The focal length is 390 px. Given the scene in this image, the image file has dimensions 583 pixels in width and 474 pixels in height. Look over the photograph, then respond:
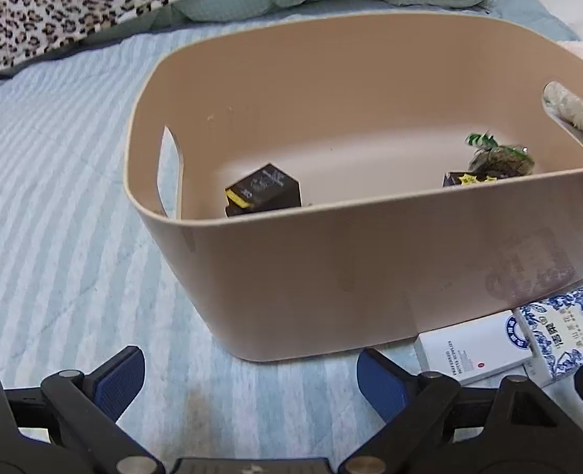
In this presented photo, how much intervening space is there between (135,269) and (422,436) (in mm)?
216

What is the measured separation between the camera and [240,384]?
0.185 m

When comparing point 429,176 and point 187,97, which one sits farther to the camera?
point 429,176

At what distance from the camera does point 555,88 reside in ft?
0.762

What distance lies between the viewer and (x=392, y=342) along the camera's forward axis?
198 millimetres

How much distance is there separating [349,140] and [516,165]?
5.31 inches

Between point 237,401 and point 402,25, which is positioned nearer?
point 237,401

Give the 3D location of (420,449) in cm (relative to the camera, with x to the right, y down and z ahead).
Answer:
(2.7, 4.2, 6.7)

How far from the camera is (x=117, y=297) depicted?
8.91 inches

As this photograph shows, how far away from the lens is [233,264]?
12.3cm

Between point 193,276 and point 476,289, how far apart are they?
0.121 meters

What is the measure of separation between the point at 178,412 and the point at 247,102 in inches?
8.44

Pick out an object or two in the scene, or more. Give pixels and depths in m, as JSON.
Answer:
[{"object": "small black box", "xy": [263, 189], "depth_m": 0.247}, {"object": "green wrapper", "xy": [492, 165], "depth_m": 0.248}, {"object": "blue-and-white floral box", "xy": [568, 339], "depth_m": 0.166}, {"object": "tan plastic bin", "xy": [408, 279], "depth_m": 0.142}, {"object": "white box", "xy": [467, 354], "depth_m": 0.173}]

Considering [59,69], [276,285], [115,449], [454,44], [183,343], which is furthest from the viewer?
[59,69]

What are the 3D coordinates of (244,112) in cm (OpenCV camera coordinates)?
(-3.4, -9.4, 28.1)

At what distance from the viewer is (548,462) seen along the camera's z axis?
0.171ft

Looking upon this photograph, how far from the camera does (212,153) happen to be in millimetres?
284

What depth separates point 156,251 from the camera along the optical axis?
0.821 ft
